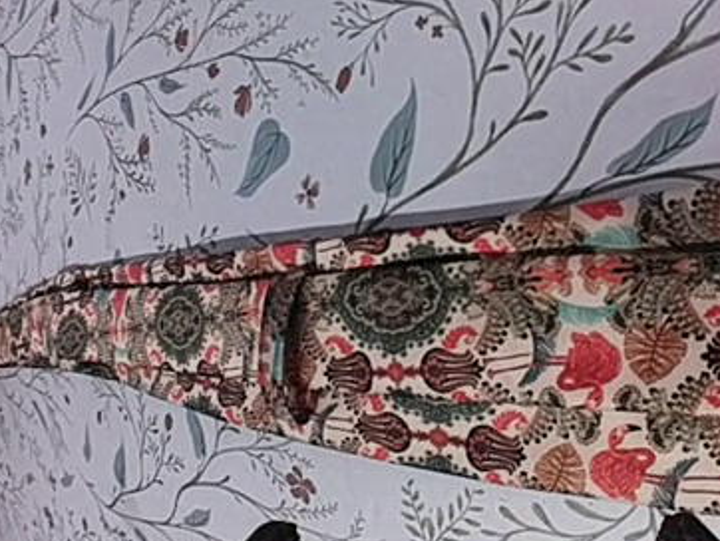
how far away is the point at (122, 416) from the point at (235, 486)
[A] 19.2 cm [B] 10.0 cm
[B] 10.0 cm
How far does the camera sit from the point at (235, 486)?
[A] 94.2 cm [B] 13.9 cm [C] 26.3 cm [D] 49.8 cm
[C] 26.3 cm
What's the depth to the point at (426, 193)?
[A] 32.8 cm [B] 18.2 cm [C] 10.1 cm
[B] 18.2 cm
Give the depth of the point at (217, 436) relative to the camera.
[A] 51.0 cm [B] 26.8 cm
[B] 26.8 cm
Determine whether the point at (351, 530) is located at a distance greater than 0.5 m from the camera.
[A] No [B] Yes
[A] No
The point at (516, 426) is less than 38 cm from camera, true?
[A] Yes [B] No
[A] Yes
